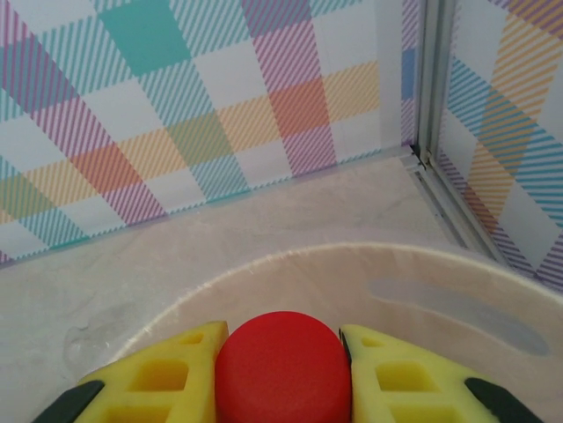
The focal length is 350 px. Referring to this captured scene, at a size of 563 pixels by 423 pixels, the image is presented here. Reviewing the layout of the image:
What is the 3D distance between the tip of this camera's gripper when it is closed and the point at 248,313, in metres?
0.106

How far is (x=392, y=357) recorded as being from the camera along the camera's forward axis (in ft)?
0.230

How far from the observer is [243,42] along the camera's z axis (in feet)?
1.576

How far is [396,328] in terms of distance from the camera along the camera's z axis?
210mm

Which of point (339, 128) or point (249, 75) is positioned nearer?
point (249, 75)

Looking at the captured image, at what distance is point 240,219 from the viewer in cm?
61.4

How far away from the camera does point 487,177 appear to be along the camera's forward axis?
497mm

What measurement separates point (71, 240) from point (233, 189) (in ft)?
1.163

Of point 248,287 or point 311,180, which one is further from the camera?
point 311,180

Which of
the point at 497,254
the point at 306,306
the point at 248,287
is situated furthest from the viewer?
the point at 497,254

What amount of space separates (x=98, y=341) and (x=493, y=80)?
65.8 centimetres

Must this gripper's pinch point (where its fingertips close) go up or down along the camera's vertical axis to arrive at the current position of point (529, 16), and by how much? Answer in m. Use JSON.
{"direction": "up", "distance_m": 0.232}

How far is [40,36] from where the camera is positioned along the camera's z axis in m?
0.437

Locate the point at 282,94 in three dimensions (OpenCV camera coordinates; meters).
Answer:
(0.009, -0.186, 0.546)

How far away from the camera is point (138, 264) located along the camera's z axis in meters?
0.606

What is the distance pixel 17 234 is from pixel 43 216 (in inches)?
3.19

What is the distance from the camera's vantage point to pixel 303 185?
62.9cm

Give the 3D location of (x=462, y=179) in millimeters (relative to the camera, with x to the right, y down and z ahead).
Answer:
(310, -56, 575)

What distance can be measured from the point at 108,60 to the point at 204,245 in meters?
0.312

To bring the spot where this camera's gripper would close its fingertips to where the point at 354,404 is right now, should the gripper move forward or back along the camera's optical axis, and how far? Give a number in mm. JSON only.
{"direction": "back", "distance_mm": 36}

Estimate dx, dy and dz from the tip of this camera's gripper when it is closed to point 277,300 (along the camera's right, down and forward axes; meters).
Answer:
(-0.001, 0.015, 0.104)

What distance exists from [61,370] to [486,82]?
28.20 inches

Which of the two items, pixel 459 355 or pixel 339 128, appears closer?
pixel 459 355

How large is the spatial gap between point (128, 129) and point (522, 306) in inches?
21.89

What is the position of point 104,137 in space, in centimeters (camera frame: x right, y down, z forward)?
(-27.9, -12.2, 55.3)

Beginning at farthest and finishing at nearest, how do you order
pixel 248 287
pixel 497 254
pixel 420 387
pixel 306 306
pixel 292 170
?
pixel 292 170
pixel 497 254
pixel 306 306
pixel 248 287
pixel 420 387

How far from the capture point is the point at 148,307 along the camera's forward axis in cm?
54.2
